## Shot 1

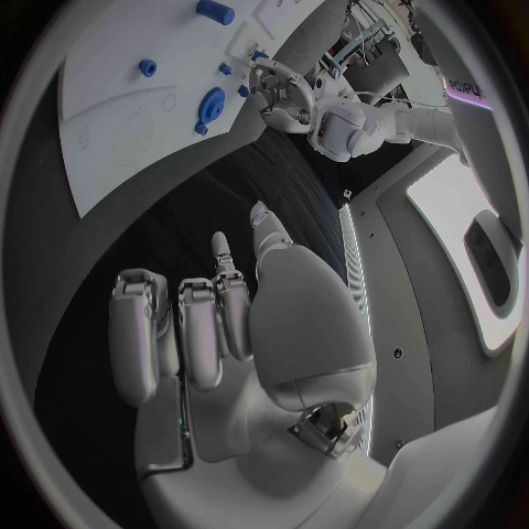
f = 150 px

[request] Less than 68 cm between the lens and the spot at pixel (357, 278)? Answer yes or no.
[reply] no
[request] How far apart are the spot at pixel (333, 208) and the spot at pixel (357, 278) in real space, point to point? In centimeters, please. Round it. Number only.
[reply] 136
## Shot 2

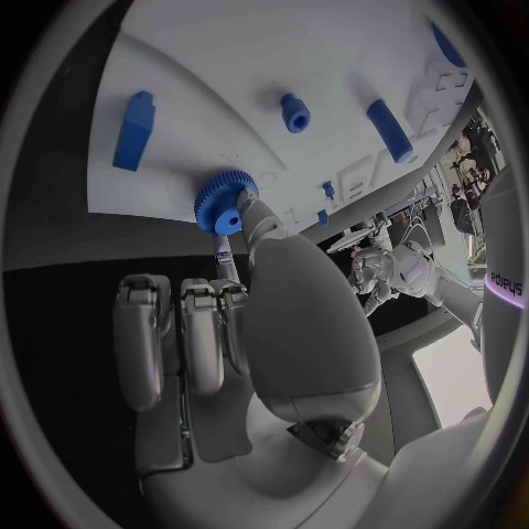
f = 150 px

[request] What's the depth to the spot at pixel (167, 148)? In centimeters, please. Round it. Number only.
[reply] 7
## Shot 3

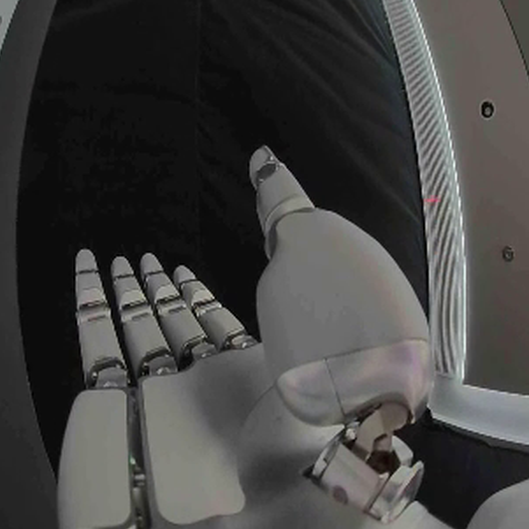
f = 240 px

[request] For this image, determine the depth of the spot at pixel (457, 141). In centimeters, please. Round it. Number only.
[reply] 93
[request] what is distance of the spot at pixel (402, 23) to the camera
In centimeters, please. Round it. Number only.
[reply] 101
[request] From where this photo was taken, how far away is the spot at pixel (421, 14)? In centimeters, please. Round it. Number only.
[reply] 91
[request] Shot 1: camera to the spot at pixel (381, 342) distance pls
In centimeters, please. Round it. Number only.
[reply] 100
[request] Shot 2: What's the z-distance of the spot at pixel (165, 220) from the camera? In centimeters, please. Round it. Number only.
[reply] 14
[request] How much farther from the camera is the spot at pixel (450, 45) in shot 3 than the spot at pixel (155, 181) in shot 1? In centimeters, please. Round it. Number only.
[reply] 59
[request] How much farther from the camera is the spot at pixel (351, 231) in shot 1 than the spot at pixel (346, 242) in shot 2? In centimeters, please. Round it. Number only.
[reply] 72
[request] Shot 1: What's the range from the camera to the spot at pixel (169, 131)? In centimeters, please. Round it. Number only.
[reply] 17
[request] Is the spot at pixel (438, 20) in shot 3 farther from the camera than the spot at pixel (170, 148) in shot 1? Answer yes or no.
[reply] yes
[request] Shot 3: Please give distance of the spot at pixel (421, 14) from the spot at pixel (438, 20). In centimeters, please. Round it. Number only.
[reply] 13
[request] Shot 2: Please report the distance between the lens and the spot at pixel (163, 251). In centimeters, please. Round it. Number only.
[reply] 20
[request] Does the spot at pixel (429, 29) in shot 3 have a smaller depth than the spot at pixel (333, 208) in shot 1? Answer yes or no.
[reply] yes
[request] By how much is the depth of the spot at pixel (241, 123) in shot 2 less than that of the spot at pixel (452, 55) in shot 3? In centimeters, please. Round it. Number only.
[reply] 76
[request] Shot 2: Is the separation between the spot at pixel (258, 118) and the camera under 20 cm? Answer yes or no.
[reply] yes
